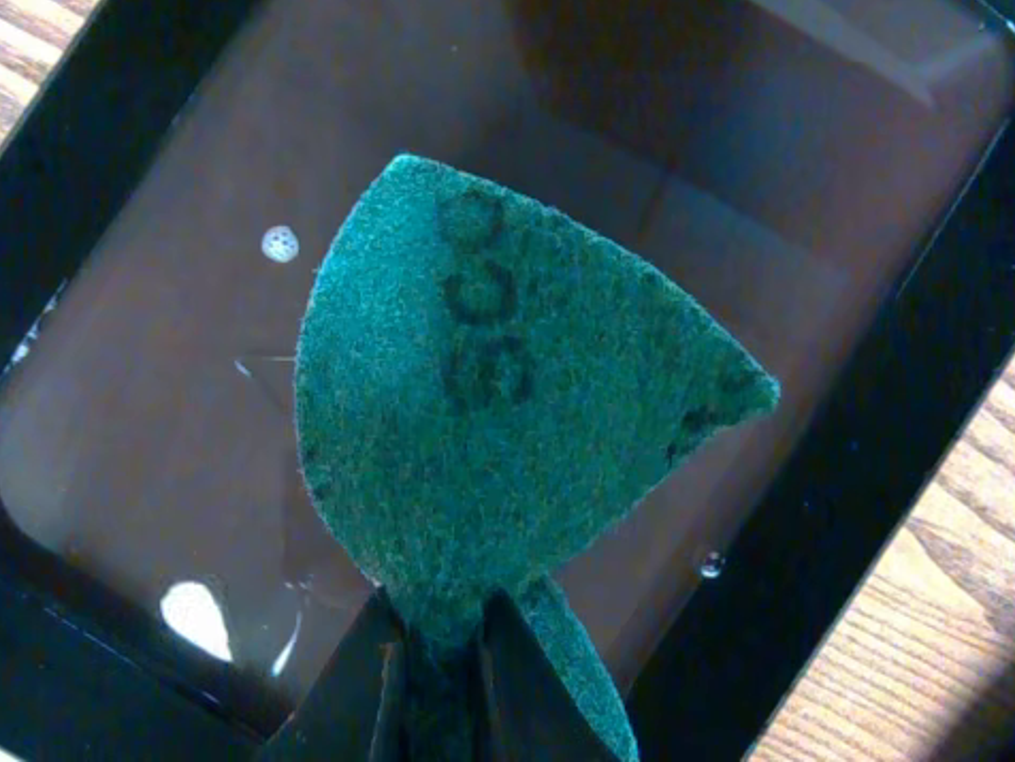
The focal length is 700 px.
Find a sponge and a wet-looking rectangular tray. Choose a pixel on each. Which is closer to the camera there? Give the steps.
Sponge: at (521, 376), depth ~ 8.4 cm
Wet-looking rectangular tray: at (52, 547), depth ~ 16.7 cm
Compare the depths: 8.4 < 16.7
Closer to the camera: sponge
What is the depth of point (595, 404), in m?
0.08
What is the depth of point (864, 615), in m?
0.18
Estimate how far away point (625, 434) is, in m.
0.09
